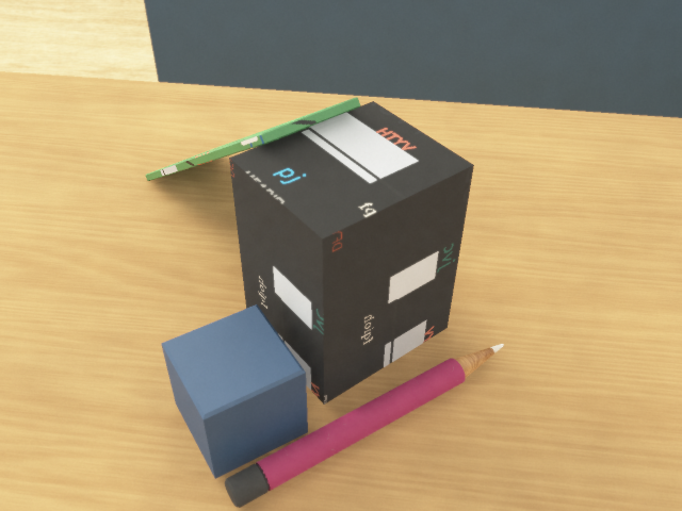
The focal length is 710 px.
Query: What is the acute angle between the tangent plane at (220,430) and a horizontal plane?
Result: about 90°
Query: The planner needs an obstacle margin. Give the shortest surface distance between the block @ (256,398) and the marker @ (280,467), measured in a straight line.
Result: about 0.2 inches
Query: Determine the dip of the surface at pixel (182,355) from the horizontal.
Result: about 0°
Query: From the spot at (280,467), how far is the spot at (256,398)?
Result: about 1.2 inches
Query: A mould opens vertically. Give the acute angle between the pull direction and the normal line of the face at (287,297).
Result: about 90°
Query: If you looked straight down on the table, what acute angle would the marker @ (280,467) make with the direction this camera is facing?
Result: about 56°
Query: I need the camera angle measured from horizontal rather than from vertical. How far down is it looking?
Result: about 42°
